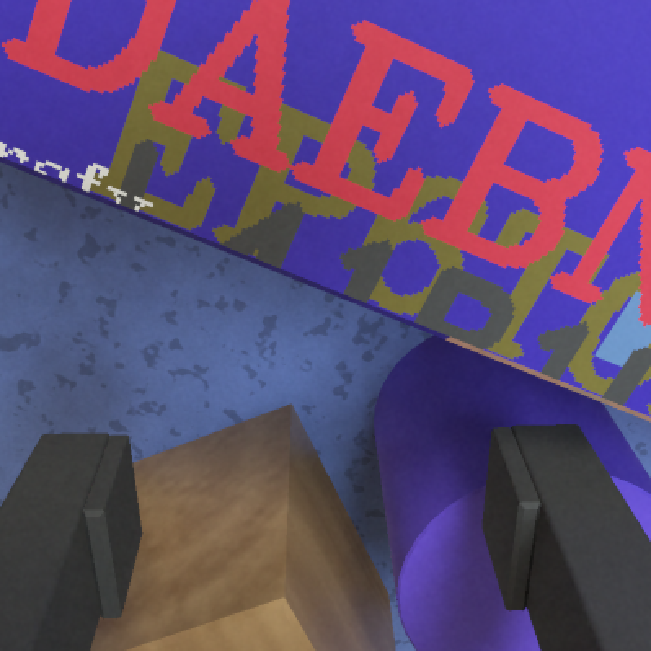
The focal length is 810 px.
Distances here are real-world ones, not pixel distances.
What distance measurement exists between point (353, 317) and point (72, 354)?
5.3cm

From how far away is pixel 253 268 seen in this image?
143 mm

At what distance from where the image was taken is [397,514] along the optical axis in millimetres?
122

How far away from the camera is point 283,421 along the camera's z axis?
149mm

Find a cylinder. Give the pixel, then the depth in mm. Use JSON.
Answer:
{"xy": [446, 503], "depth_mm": 110}

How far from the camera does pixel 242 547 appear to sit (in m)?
0.122

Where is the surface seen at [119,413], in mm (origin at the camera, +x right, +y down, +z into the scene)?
(-40, 17, 155)

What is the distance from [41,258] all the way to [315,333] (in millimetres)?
51

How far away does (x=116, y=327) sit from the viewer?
5.79 inches

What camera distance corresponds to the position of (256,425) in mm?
152

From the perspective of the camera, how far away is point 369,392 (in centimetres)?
15.4

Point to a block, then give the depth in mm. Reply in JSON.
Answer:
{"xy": [243, 615], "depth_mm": 110}

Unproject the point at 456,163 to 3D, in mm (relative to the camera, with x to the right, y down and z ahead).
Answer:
(11, -14, 71)

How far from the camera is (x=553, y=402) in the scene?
0.123 metres
